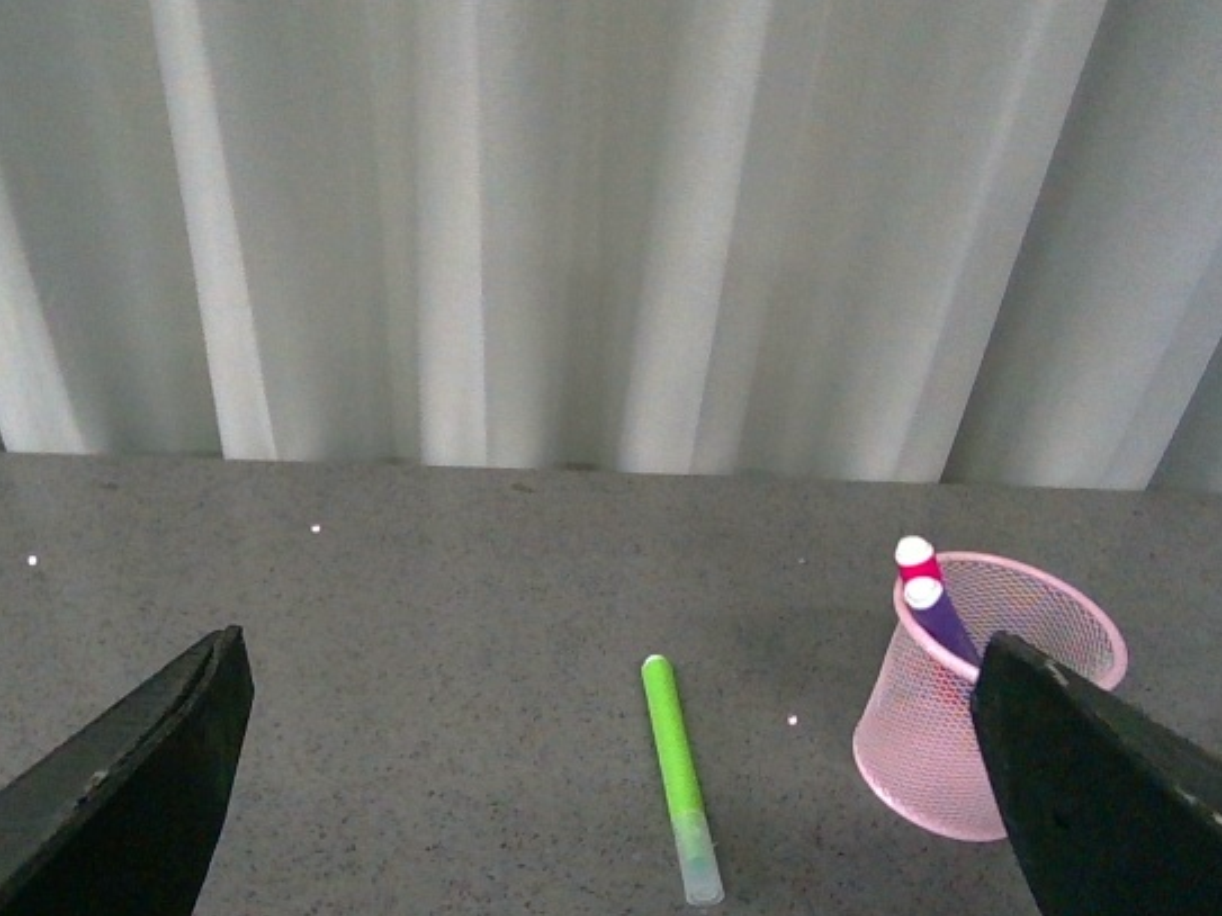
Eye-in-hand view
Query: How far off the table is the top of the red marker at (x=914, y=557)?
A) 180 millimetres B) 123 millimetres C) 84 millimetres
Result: B) 123 millimetres
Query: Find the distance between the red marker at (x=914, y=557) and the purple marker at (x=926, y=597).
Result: 17 millimetres.
